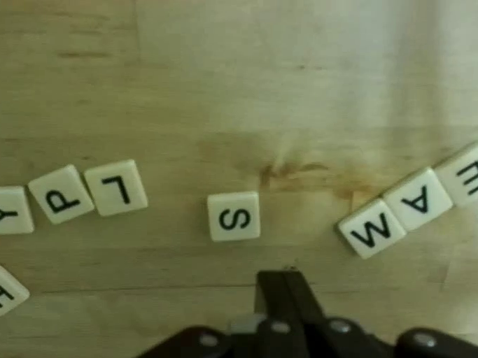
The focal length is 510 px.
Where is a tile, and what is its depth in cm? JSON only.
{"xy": [113, 179], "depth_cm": 18.4}
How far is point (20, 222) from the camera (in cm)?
19.4
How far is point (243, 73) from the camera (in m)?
0.166
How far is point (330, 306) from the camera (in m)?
0.216
